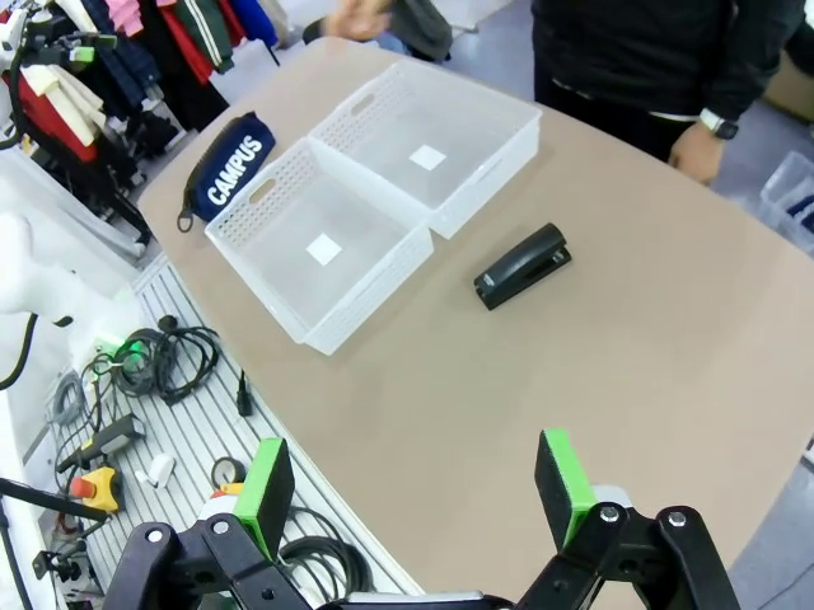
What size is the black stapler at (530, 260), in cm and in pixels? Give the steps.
Actual span ~ 11.6 cm
Edges: (478, 295), (564, 238)
Apparent span = sqrt((564 - 478)**2 + (295 - 238)**2) = 103 px
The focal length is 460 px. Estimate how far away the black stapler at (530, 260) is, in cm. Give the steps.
Distance = focal length * actual span / apparent span = 460 * 11.6 / 103 = 51.8 cm
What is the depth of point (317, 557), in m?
0.578
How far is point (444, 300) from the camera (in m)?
0.555
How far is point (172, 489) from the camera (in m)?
0.708
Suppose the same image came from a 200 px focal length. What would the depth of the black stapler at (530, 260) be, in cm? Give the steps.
Distance = focal length * actual span / apparent span = 200 * 11.6 / 103 = 22.5 cm
